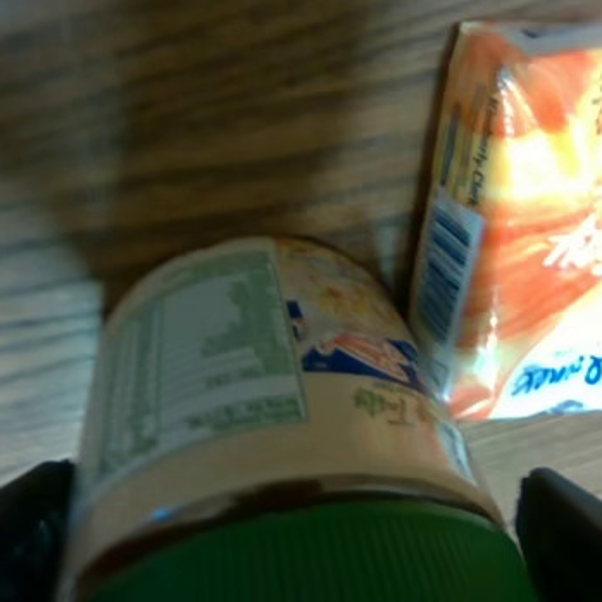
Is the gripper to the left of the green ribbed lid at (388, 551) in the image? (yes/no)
yes

